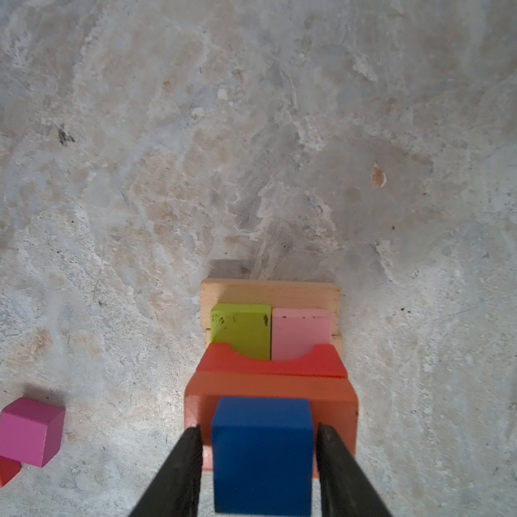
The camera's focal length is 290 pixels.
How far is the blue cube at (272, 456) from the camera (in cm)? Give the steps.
True size ≈ 2.9 cm
Opposite edges: (213, 455), (312, 458)
Size in the image = √((312 − 213)² + (458 − 455)²) = 99 px
Depth = focal length × true size / size in the image = 290 × 2.9 / 99 = 8.5 cm
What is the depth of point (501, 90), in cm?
14.7
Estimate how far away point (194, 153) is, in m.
0.161
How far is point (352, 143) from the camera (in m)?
0.155
